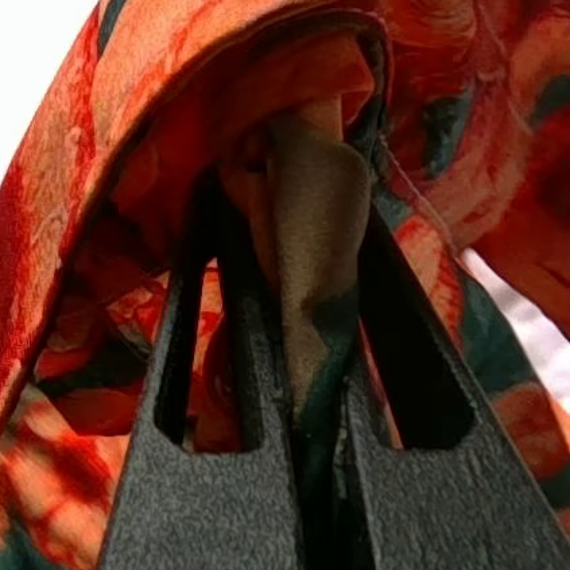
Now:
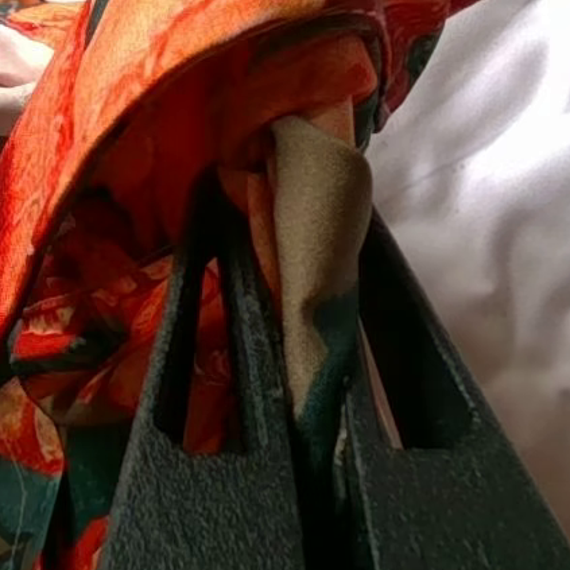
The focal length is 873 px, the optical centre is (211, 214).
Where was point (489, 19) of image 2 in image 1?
out of view
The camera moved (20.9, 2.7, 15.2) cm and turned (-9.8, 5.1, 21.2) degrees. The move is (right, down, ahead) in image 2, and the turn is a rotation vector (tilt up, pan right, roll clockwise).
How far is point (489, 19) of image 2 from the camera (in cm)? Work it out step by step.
Same point in image 1: out of view, so can't triangulate
Depth by eye ≈ 31.2 cm
